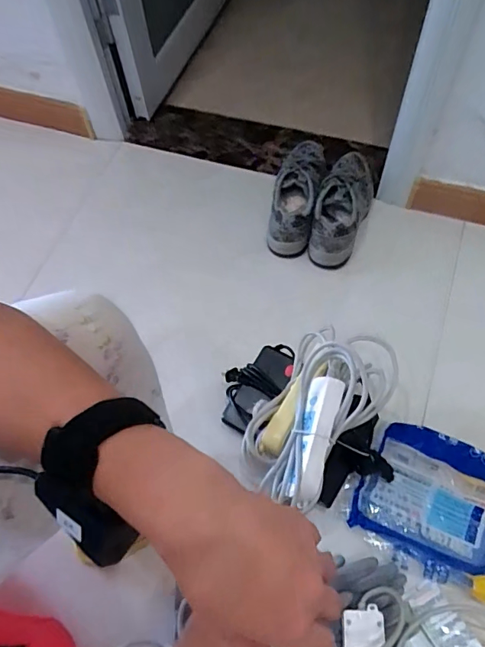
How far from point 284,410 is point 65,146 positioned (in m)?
0.99

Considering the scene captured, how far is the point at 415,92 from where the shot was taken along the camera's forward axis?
0.87 m

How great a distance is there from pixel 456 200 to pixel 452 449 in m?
0.55

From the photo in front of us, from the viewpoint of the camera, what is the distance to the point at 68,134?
1.25m

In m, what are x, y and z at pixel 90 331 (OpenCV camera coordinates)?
(-0.110, 0.008, 0.339)

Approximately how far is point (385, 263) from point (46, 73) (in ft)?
2.99

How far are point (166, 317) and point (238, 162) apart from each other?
1.399 ft

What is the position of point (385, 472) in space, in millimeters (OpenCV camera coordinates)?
(224, 235, 688)

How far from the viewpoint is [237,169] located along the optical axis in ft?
3.80

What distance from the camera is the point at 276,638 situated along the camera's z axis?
0.22 metres

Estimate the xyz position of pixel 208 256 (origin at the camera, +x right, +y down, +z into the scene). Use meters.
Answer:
(-0.076, -0.145, 1.089)

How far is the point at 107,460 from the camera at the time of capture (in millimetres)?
232

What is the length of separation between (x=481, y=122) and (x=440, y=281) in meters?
0.28

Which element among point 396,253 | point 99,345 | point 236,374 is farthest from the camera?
point 396,253

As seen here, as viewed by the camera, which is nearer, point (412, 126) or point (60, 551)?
point (60, 551)

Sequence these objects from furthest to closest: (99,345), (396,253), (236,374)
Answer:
(396,253) > (236,374) > (99,345)

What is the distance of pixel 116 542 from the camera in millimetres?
259

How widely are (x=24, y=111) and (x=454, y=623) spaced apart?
4.727 feet

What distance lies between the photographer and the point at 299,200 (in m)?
0.96

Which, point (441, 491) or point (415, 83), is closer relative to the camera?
point (441, 491)

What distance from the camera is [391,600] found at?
604 mm

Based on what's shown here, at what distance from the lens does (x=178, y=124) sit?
1225 millimetres

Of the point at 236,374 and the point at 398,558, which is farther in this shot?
the point at 236,374
